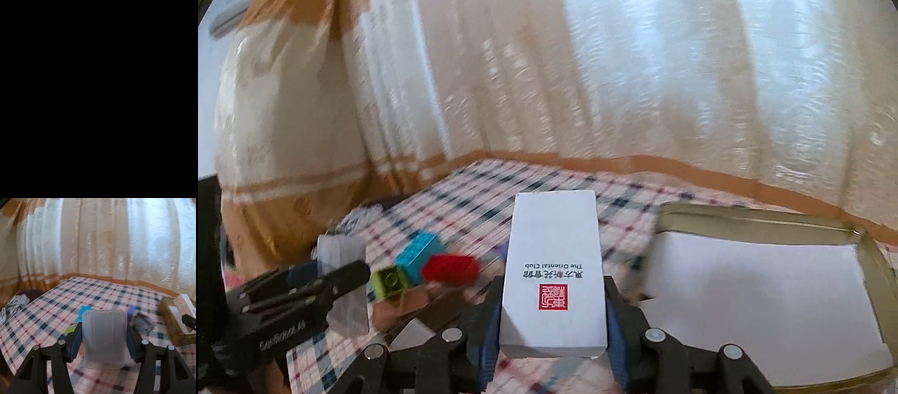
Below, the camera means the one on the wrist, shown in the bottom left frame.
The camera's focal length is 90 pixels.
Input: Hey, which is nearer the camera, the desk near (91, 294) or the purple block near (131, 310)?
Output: Going with the purple block.
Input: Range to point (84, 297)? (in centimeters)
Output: Close to 38.0 centimeters.
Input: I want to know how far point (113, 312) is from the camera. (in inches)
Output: The depth is 4.2 inches.
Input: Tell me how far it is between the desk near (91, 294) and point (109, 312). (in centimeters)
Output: I'd say 29.7 centimeters.
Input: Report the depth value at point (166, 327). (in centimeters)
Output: I'd estimate 22.5 centimeters.
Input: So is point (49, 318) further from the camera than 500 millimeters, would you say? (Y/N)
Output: N
